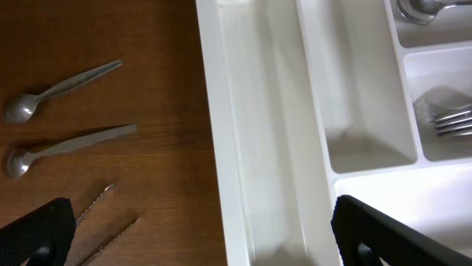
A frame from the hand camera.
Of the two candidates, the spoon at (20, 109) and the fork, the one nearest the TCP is the spoon.
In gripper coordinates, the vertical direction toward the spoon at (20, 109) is down.
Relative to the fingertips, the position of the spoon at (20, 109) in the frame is higher.
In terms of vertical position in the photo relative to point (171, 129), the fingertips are further down.
